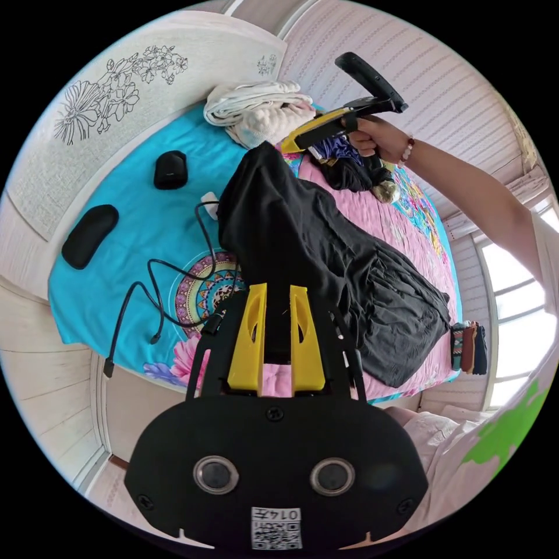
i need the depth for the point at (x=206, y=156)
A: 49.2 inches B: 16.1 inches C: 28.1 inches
B
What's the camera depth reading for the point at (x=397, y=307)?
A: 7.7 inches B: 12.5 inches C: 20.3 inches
C
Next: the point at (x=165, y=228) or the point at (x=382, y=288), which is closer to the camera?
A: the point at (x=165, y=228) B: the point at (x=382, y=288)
A
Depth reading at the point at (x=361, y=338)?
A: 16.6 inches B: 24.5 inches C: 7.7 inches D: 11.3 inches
A
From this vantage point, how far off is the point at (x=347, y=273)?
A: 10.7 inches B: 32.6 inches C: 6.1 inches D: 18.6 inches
D
